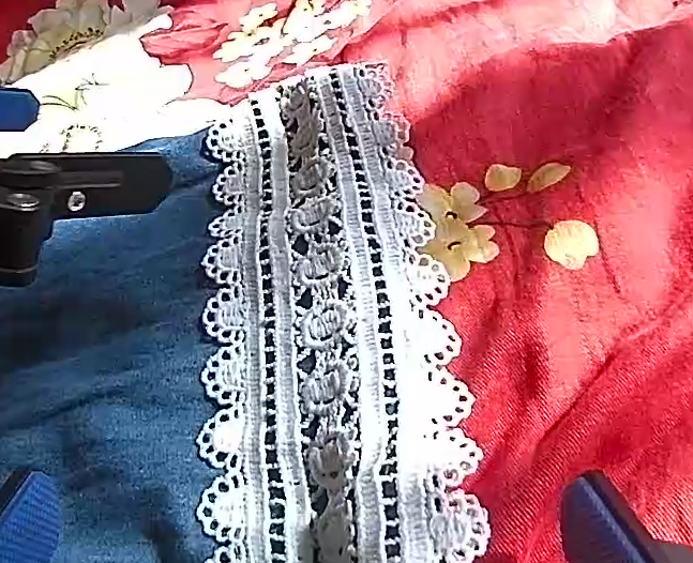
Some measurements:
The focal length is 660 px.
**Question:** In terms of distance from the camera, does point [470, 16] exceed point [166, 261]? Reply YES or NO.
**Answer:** YES

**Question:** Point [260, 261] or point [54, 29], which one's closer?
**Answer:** point [260, 261]

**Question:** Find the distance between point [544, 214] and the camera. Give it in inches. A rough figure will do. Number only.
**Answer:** 7

